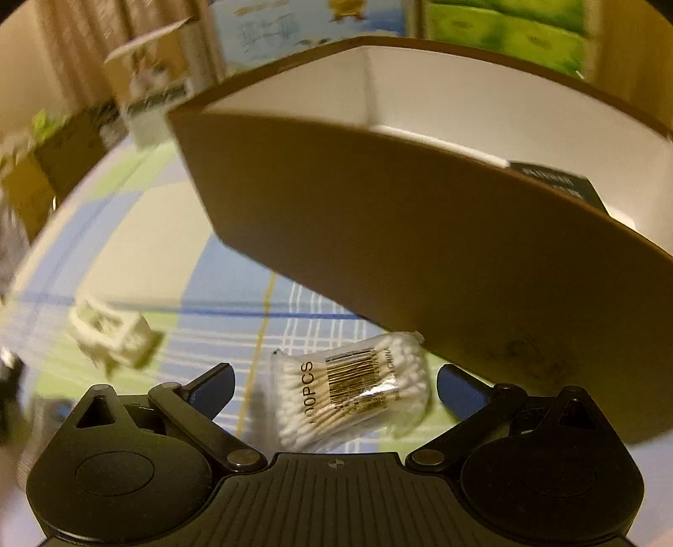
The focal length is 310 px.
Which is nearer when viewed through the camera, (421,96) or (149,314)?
(149,314)

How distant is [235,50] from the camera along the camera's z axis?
0.34 meters

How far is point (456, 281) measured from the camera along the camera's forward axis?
0.12 m

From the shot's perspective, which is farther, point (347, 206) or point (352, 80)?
point (352, 80)

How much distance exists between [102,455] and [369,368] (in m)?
0.12

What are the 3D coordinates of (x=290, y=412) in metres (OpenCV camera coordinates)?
(-0.022, 0.059, 0.145)

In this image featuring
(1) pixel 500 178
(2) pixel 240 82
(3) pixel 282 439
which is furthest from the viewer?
(2) pixel 240 82

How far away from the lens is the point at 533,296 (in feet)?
0.32

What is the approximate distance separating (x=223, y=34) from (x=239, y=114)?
1.241ft

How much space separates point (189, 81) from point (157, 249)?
28.4 centimetres

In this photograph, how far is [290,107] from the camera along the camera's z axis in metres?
0.23

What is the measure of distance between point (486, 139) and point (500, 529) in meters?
0.34

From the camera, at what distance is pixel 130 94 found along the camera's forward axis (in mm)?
330

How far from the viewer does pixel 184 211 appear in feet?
0.93

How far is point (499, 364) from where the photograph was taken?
0.457ft

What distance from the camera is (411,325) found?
162mm

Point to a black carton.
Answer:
[560, 185]

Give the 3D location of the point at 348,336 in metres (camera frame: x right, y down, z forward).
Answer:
(0.008, 0.027, 0.187)
